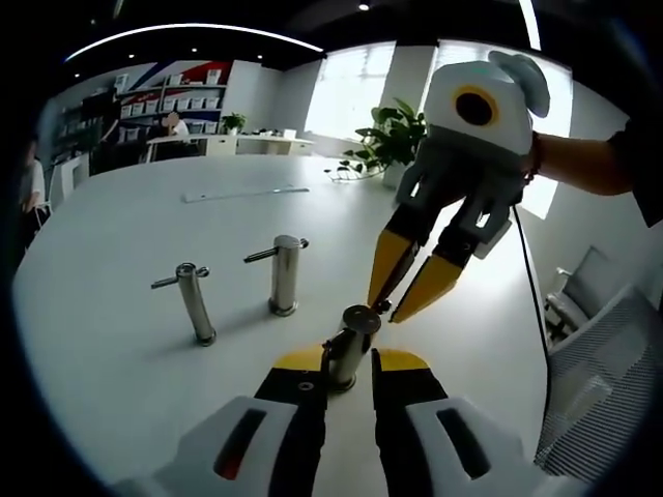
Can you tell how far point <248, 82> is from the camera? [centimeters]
Around 372 centimeters

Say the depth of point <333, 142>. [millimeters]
Around 3531 millimeters

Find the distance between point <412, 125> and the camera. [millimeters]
Around 692 millimeters

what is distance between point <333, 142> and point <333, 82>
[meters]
Around 1.34 meters

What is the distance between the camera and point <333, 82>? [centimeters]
Around 327 centimeters

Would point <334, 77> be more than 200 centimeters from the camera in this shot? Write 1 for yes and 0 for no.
1

